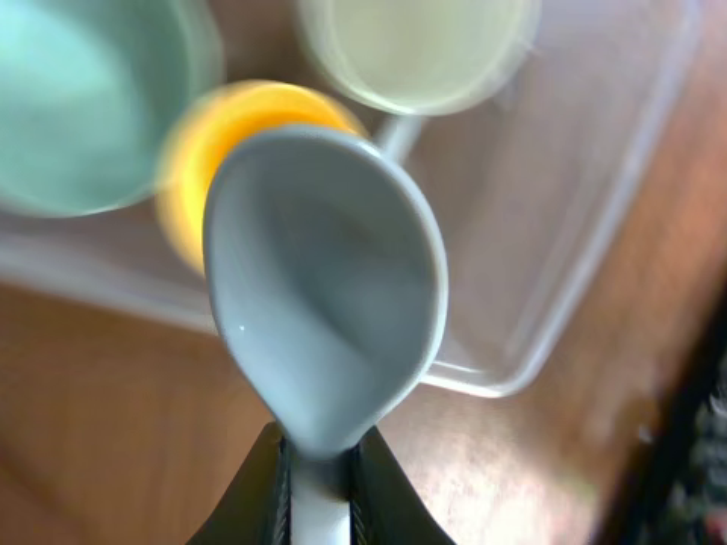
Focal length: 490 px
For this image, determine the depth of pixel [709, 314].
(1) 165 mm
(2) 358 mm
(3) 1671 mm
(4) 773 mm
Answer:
2
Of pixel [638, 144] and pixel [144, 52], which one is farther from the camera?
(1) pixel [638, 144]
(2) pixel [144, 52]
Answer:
1
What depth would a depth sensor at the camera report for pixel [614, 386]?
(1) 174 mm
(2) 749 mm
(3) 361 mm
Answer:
3
